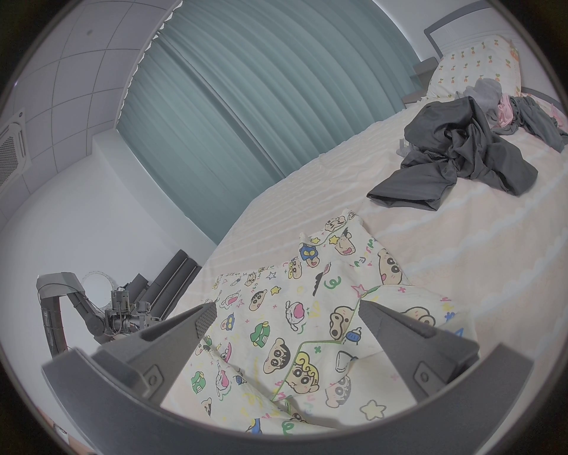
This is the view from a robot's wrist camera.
[request] depth from camera for point (210,132)
Give it in millimeters. Number only.
[reply] 1342
[request] How far away does point (272,215) sit from the point where this was shot? Give it in millimeters. Number only.
[reply] 681
[request] Of the two, point (280,365) and point (362,156), which is closest to the camera?
[reply] point (280,365)
[request] Pick the nearer of point (177,204) and point (191,151).
[reply] point (191,151)
[request] what is distance of point (331,165) to the camera
Give it in millimeters. Number only.
[reply] 678
[request] Say how far point (362,156) is from point (272,215). Give it in millimeters. Number only.
[reply] 447
